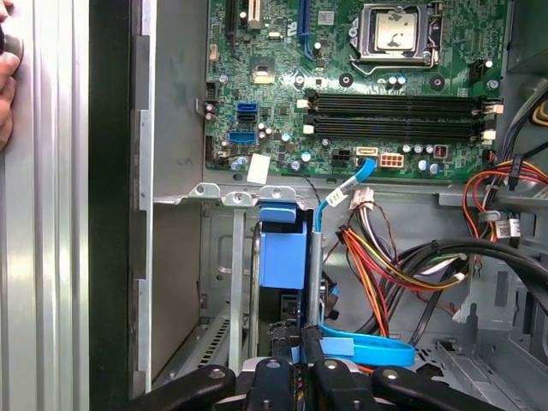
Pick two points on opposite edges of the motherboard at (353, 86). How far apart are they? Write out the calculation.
Physical size ≈ 25.0 cm
Opposite edges: (206, 82), (500, 91)
Size in pixels = √((500 − 206)² + (91 − 82)²) = 294 px
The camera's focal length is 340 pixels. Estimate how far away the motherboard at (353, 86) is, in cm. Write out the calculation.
Depth = focal length × physical size / size in pixels = 340 × 25.0 / 294 = 28.9 cm
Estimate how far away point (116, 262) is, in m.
0.152
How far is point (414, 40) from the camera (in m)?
0.280
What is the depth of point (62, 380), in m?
0.354
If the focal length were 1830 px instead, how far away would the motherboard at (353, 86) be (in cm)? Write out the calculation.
Depth = focal length × physical size / size in pixels = 1830 × 25.0 / 294 = 155.6 cm
